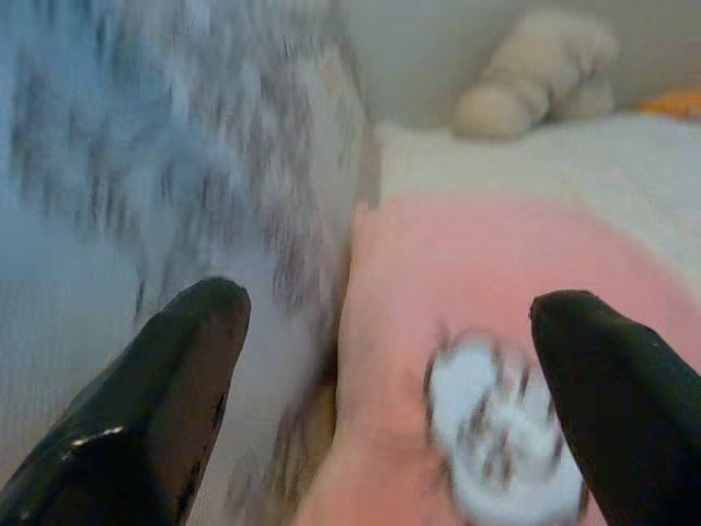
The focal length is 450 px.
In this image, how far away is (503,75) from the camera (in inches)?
40.85

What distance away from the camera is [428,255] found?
0.280m

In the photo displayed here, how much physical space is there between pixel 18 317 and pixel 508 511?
0.169 metres

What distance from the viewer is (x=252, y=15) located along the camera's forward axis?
31.7 cm

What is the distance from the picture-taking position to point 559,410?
0.299 ft

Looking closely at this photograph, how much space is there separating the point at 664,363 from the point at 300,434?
0.621ft

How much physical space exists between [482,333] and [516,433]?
2.03 inches

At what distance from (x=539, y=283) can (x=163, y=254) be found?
0.200 m

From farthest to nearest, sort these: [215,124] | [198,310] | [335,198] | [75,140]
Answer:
[335,198]
[215,124]
[75,140]
[198,310]

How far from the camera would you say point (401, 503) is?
17.3 centimetres

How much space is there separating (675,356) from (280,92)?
0.328 meters

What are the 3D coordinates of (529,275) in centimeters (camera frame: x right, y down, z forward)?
(10.2, 0.7, 26.0)

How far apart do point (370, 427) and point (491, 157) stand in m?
0.809

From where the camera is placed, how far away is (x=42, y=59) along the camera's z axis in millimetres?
117

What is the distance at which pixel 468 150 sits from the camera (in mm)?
961

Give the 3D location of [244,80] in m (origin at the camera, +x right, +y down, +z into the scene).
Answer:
(-0.065, -0.108, 0.263)

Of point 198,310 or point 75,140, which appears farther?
point 75,140

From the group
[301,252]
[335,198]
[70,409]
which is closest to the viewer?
[70,409]

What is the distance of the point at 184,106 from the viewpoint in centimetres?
18.1

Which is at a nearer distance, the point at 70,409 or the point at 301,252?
the point at 70,409

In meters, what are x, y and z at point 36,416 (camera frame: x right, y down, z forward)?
(-0.068, 0.033, 0.095)

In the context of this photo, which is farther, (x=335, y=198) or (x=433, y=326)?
(x=335, y=198)

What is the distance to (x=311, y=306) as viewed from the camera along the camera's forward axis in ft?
0.920
